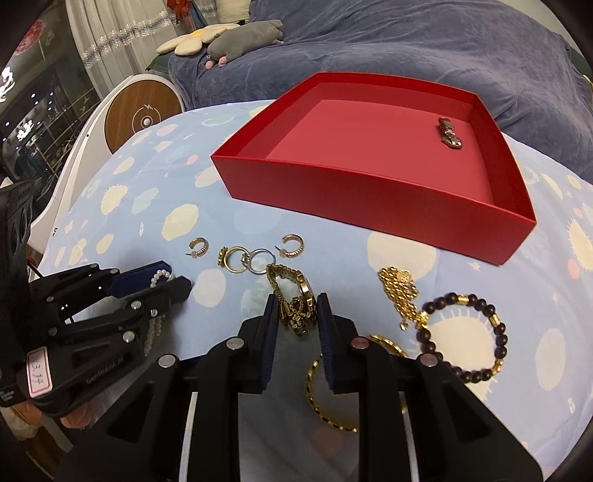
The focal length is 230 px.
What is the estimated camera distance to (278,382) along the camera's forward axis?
0.362 feet

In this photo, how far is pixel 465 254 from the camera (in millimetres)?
129

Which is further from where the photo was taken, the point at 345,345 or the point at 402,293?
the point at 402,293

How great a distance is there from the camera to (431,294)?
122 millimetres

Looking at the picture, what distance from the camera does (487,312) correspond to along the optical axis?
0.10 m

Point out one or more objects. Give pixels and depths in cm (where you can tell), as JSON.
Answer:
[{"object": "gold chain", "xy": [398, 287]}, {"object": "gold watch", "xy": [296, 292], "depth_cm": 14.2}, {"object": "gold bangle", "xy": [326, 393]}, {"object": "dark bead bracelet", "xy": [463, 337]}]

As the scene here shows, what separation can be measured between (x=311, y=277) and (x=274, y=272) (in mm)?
25

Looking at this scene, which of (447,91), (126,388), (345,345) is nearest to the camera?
(345,345)

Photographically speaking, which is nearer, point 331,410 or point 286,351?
point 331,410

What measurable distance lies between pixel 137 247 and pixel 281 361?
0.621 ft

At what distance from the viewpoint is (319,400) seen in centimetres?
10.1

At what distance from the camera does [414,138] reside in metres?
0.21

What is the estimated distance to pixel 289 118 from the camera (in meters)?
0.25

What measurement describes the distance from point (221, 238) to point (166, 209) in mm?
99

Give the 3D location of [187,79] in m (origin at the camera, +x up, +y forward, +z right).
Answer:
(0.843, 0.872, -0.572)

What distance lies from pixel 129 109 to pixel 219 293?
1.11 meters

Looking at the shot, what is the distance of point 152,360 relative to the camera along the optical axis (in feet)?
0.41

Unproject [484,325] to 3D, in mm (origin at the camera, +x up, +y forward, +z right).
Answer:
(-53, 100, 119)
